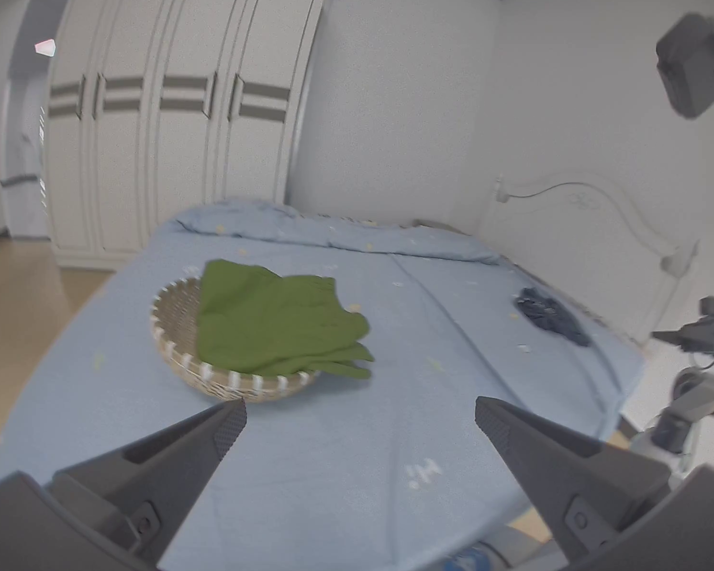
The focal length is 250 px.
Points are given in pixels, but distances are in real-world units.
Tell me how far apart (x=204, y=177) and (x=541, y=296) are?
6.078 ft

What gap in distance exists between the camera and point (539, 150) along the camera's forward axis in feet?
4.349

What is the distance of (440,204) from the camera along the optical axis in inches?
87.39

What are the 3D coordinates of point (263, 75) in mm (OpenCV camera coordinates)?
(-474, -1068, 969)

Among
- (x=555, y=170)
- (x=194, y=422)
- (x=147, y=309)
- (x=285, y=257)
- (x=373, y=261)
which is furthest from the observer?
(x=555, y=170)

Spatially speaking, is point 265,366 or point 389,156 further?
point 389,156

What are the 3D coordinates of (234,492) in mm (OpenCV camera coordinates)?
(-134, 229, 206)

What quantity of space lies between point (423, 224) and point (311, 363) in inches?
76.88

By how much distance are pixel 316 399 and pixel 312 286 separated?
0.197 m

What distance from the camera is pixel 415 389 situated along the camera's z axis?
1.349 feet

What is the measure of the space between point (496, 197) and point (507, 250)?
1.441ft

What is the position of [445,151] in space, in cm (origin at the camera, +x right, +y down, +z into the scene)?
(79.9, -120.1, 197.3)

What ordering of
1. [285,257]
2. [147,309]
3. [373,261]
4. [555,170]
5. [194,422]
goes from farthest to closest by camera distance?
[555,170]
[373,261]
[285,257]
[147,309]
[194,422]

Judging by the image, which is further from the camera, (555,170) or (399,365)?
(555,170)

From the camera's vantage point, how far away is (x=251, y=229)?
34.88 inches

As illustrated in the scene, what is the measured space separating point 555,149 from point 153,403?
2.111m

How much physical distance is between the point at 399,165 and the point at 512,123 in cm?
98.9

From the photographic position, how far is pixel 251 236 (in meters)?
0.879

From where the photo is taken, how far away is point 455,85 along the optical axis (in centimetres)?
169.1

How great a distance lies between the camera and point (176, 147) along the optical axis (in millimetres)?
1011

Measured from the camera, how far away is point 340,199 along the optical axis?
6.392 feet

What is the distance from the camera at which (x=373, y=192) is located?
199.4 centimetres

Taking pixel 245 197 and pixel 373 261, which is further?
pixel 245 197
